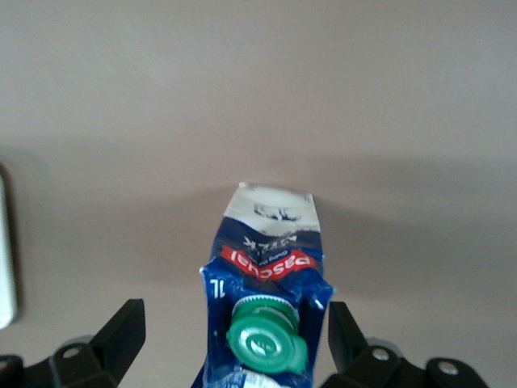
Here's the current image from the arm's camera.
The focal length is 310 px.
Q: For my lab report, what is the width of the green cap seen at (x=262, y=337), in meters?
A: Something like 0.031 meters.
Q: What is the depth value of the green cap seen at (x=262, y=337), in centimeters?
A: Depth: 13.6 centimeters.
